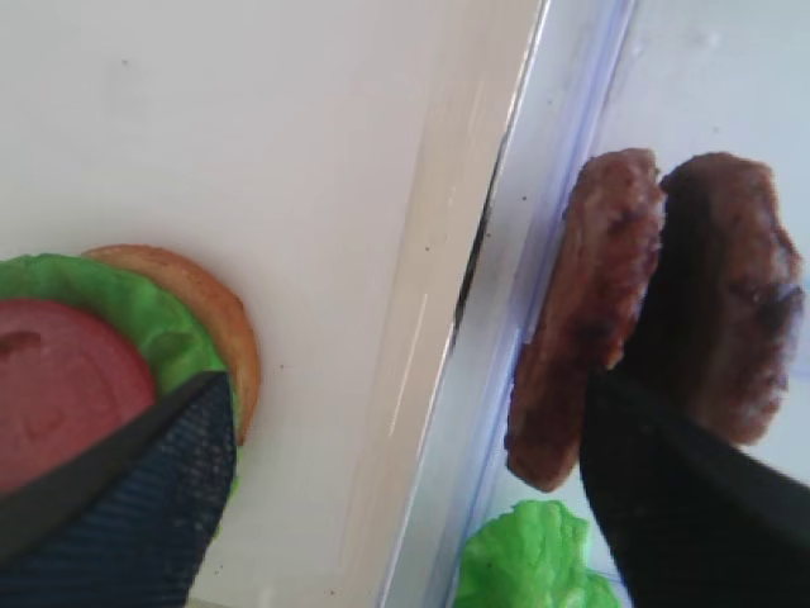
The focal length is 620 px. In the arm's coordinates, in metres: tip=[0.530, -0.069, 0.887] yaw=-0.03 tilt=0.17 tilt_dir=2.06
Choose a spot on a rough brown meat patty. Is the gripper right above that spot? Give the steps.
Rough brown meat patty: pixel (611, 241)
Where the gripper would land: (428, 292)
Offset right in the picture ≈ 0.040 m
Offset up in the picture ≈ 0.032 m
Picture right, in the arm's axes = (cos(yaw), sin(yaw)) = (cos(-0.03), sin(-0.03)) = (1.000, -0.030)
Picture up, in the arm's axes = (-sin(yaw), cos(yaw)) = (0.030, 1.000)
Move = offset right × picture right + offset up × picture up = 0.040 × (1.000, -0.030) + 0.032 × (0.030, 1.000) = (0.041, 0.031) m
New position = tip + move = (0.530, -0.069) + (0.041, 0.031) = (0.571, -0.038) m
Length of the move = √(0.041² + 0.031²) = 0.051 m
Lined up (within 0.02 m)? 0.051 ≥ 0.02, so no
